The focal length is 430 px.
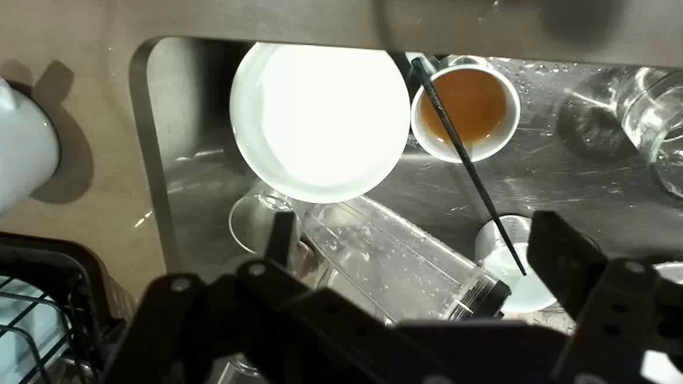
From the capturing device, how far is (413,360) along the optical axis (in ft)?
0.244

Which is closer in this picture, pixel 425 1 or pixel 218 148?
pixel 425 1

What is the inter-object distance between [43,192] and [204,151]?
0.414ft

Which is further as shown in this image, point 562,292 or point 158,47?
point 158,47

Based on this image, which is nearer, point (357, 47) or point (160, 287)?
point (160, 287)

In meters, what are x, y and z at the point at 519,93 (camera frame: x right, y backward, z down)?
(0.169, -0.412, -0.094)

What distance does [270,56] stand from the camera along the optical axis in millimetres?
377

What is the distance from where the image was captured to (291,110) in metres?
0.407

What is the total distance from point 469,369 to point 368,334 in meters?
0.020

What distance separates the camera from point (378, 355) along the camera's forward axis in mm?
77

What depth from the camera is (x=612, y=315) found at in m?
0.091

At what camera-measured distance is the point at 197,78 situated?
35.4 cm

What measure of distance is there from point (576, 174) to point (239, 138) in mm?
339

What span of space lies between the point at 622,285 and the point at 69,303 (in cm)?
38.1

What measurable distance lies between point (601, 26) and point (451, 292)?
0.244 metres

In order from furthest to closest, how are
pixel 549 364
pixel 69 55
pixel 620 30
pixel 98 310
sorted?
pixel 98 310 > pixel 69 55 > pixel 620 30 > pixel 549 364

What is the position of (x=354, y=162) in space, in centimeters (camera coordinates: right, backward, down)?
(1.2, -42.3, -2.9)

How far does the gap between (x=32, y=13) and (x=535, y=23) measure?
0.955ft

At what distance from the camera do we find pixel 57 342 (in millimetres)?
333

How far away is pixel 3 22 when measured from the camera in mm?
267

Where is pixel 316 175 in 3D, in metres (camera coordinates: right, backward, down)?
(-0.025, -0.424, -0.017)

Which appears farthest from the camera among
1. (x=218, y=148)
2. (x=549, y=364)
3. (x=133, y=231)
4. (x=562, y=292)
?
(x=218, y=148)

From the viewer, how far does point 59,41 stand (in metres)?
0.266
